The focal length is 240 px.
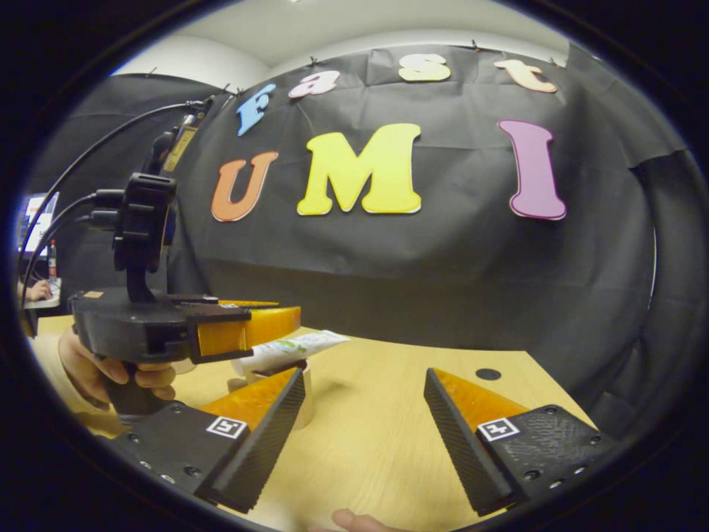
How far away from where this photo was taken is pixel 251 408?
85mm

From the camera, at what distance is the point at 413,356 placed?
47.2 cm

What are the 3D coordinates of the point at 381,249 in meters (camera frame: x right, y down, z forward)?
(0.064, -0.045, 0.559)

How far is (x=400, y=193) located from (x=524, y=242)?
0.32m

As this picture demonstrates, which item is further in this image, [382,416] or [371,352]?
[371,352]

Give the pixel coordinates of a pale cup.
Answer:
(307, 405)

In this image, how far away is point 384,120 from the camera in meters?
0.56

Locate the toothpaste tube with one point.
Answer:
(308, 342)

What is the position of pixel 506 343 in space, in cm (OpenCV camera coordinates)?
(36.9, 21.3, 46.2)

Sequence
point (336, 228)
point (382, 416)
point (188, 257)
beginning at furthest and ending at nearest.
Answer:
point (188, 257), point (336, 228), point (382, 416)

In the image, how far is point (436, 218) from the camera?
20.01 inches

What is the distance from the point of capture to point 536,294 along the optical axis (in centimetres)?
42.2

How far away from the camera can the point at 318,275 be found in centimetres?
62.4

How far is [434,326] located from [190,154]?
137.6 centimetres

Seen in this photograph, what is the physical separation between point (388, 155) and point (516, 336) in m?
0.61

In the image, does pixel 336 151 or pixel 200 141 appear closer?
pixel 336 151

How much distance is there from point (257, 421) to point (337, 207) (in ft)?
1.95

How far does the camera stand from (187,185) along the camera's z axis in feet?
2.83

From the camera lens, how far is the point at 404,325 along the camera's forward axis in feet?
1.84
